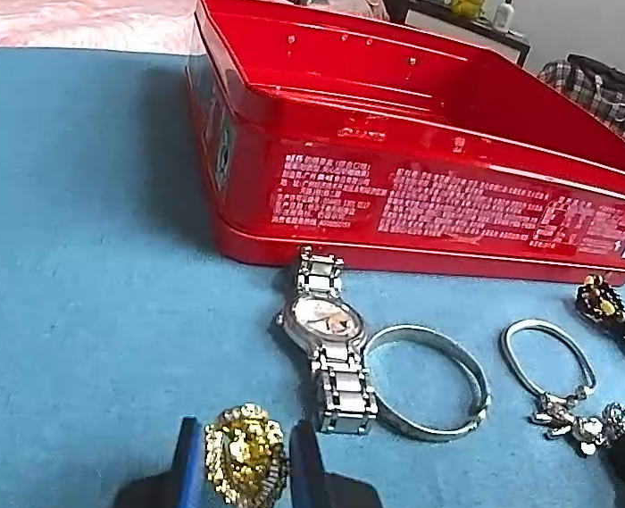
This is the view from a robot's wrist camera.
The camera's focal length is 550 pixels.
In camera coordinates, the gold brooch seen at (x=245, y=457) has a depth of 4.4 in.
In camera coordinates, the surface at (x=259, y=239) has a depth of 8.0 in.
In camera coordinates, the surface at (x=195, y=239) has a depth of 8.4 in.
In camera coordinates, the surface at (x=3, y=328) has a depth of 5.9 in.
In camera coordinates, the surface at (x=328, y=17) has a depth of 14.7 in.
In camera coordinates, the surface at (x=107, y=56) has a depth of 15.7 in.
